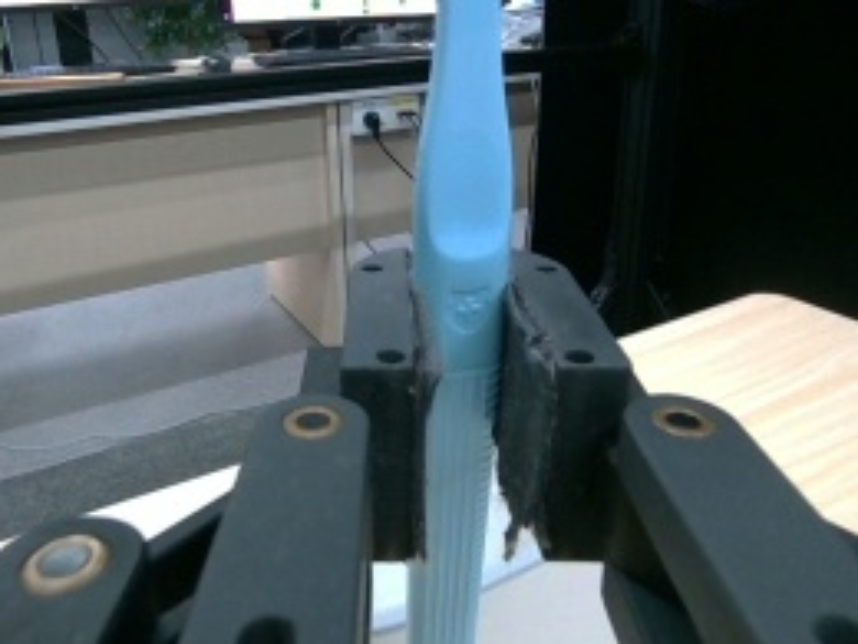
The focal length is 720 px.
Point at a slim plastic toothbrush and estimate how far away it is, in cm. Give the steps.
Pixel: (460, 229)
Opposite edges: (413, 257), (509, 258)
Size in the image = sqrt((509 - 413)**2 + (258 - 257)**2) = 96 px
Physical size ~ 1.2 cm
Depth = focal length * physical size / size in the image = 720 * 1.2 / 96 = 9.0 cm
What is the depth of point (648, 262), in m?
1.44
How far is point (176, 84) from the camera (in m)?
0.96
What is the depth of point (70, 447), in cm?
151.3
